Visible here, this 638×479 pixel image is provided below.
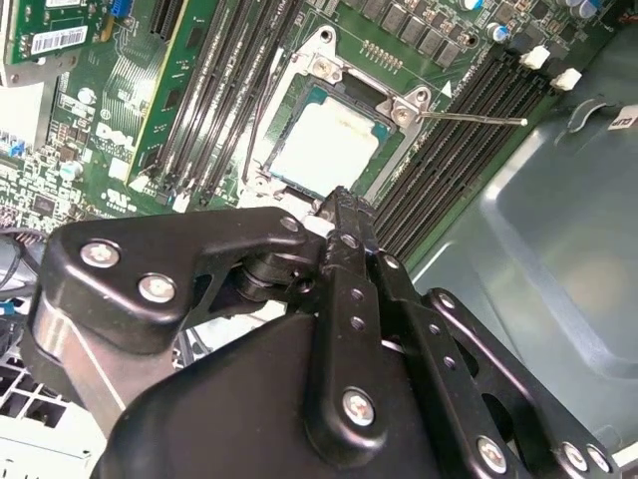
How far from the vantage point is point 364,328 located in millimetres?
82

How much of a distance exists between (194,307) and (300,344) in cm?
3.1

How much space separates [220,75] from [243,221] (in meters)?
0.118

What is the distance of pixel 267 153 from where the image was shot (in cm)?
21.5

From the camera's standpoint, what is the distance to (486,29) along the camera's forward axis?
182 mm

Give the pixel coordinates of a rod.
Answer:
[469,119]

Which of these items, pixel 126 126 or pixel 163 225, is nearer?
pixel 163 225

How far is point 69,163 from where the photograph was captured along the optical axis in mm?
218

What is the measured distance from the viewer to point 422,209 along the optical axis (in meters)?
0.231

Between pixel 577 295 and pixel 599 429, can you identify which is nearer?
pixel 599 429

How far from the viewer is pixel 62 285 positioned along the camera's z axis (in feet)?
0.208

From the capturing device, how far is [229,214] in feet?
0.339

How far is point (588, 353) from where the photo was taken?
137mm

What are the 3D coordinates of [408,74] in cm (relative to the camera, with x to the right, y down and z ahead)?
(4.5, -8.0, 19.3)

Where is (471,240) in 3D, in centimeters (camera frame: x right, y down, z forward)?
(8.6, 0.2, 22.2)

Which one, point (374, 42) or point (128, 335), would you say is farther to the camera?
point (374, 42)

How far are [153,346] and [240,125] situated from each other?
0.159 m

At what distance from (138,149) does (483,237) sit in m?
0.180
